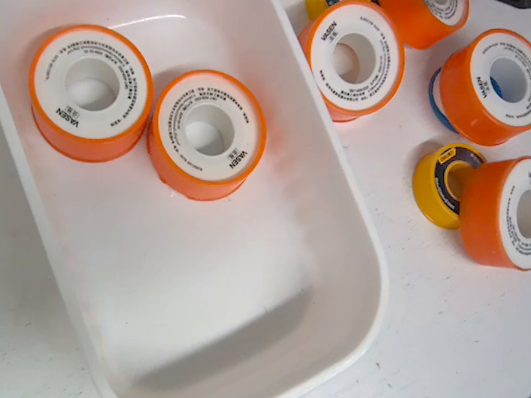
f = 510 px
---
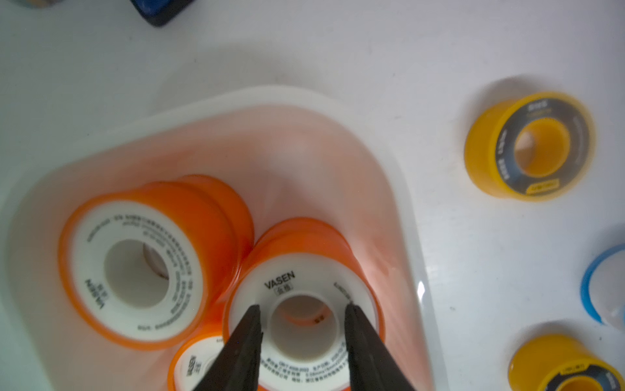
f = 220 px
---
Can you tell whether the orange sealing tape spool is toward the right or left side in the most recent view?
Left
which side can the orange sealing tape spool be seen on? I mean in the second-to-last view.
Left
